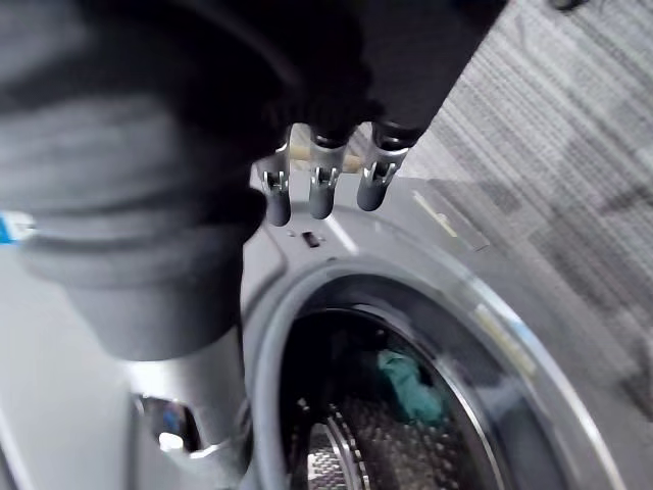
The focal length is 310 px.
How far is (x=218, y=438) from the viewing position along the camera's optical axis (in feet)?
0.25

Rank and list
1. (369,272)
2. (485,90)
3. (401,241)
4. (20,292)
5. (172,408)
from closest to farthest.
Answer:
1. (172,408)
2. (20,292)
3. (369,272)
4. (401,241)
5. (485,90)

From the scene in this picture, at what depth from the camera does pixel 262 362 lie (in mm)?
205

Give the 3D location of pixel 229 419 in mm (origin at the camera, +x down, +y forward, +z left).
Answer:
(39, 75, 22)

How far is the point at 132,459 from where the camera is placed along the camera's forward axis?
0.13m

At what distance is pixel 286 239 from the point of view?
0.944 ft

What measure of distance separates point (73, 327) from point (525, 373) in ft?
1.43

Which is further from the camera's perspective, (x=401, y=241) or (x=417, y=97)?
(x=401, y=241)

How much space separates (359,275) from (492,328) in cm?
19.6

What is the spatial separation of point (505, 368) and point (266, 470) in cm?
31.1

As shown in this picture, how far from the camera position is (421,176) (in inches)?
24.34

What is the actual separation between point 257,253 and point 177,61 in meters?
0.22

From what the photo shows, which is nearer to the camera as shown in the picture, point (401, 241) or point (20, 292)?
point (20, 292)

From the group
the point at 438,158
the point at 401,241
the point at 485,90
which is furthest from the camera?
the point at 438,158

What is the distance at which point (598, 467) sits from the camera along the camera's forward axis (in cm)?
31.8

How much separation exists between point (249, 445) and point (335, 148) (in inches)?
4.70

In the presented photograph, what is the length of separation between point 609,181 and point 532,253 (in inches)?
5.74

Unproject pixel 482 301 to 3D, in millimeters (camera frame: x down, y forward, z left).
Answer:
(54, 398, -211)

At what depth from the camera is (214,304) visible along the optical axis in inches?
2.47

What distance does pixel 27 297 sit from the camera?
0.15 metres

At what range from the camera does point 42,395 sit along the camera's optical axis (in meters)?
0.13

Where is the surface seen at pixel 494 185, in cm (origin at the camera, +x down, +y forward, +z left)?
(-13.1, 53.8, -30.7)

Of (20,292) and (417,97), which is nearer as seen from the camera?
(417,97)
